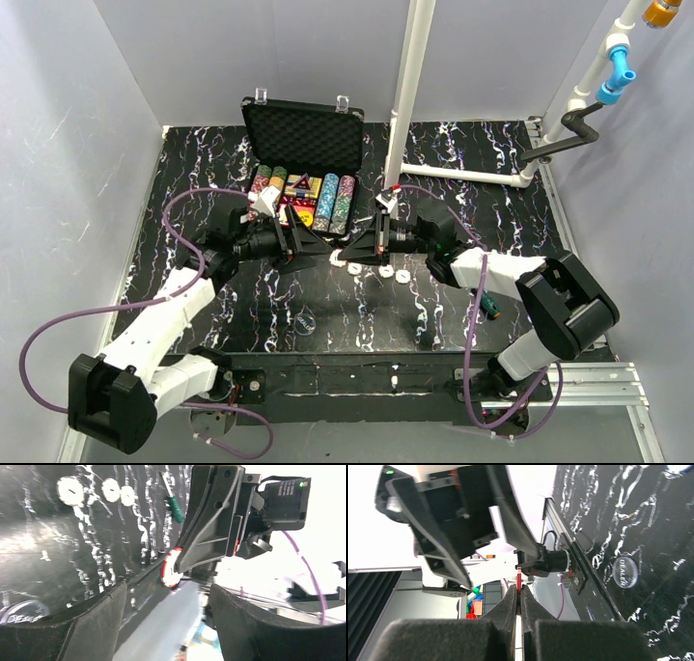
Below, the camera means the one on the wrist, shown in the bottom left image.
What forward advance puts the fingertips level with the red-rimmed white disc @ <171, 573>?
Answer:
20 mm.
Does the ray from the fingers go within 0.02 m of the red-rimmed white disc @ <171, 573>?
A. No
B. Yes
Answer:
B. Yes
